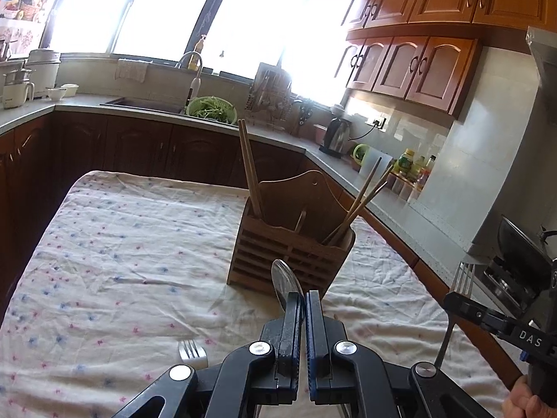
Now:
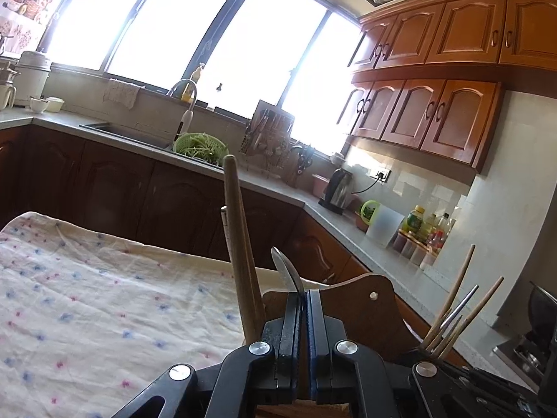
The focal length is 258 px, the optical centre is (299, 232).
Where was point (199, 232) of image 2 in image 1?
[215, 181]
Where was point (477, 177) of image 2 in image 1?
[455, 122]
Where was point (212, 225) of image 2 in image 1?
[226, 174]
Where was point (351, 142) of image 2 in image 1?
[350, 94]
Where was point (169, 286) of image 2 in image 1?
[203, 204]
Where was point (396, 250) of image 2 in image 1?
[388, 187]
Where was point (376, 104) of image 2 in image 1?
[368, 59]
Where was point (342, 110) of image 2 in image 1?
[338, 64]
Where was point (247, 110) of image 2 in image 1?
[249, 71]
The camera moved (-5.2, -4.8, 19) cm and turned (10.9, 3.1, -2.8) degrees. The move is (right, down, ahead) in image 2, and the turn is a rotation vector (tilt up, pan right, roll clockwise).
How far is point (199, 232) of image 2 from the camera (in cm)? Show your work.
In image 1: (215, 181)
Lens distortion: too large to triangulate
Depth: about 111.4 cm
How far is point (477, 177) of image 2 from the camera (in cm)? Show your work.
In image 1: (455, 122)
Lens distortion: too large to triangulate
Depth: about 81.8 cm
